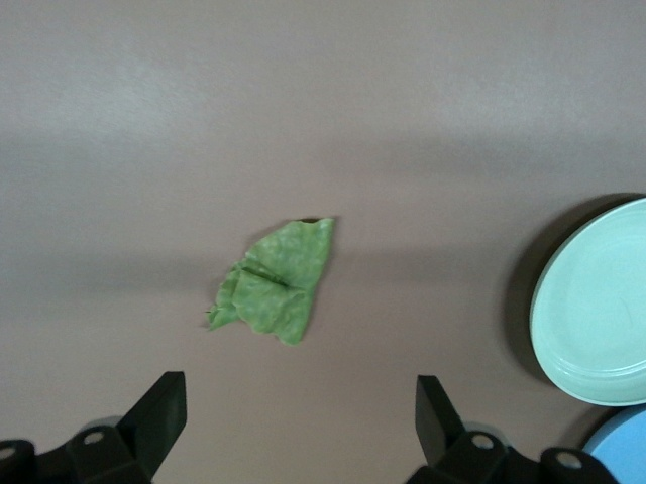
### To get the green lettuce @ column 275, row 282 straight ahead of the gripper, up or down in its camera view?
Up.

### Gripper tips nearest to the blue plate @ column 622, row 450 or the mint green plate @ column 595, row 304?
The mint green plate.

### Gripper needs to go left or right to reach the green lettuce @ column 275, row 282?
Left.

